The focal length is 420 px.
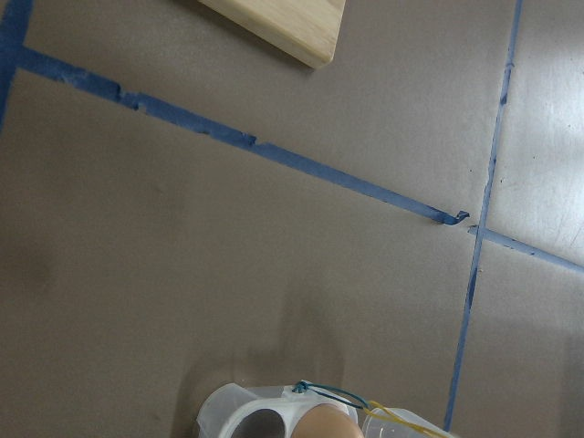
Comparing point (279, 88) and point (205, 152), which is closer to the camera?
point (205, 152)

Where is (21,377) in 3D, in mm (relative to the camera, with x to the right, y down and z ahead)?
(-126, 72, 196)

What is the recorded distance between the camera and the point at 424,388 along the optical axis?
0.381 metres

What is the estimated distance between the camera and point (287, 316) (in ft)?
0.938

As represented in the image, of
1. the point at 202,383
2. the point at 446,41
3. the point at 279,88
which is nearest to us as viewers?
the point at 202,383

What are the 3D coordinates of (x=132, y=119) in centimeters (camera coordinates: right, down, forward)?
(-8.2, -5.3, 21.9)

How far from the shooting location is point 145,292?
22.8 cm

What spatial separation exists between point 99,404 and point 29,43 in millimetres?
178

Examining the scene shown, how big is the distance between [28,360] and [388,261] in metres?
0.250

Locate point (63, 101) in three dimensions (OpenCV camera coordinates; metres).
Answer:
(-0.108, -0.057, 0.200)

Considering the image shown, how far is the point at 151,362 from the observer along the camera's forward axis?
9.14 inches

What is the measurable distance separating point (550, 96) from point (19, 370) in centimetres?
56.5

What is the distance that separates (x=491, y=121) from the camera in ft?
1.383

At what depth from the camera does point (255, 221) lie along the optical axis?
0.267m

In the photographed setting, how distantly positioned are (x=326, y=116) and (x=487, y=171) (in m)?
0.213

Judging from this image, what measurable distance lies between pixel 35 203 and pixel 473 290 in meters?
0.379

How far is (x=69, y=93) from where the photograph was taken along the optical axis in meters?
0.201

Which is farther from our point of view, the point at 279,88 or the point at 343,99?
the point at 343,99

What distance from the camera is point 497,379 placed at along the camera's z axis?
458mm

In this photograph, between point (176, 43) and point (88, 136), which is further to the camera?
point (176, 43)

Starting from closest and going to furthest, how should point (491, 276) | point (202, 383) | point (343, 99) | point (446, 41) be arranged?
point (202, 383) → point (343, 99) → point (446, 41) → point (491, 276)

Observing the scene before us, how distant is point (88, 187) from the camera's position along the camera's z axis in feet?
0.685

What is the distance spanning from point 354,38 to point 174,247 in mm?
197
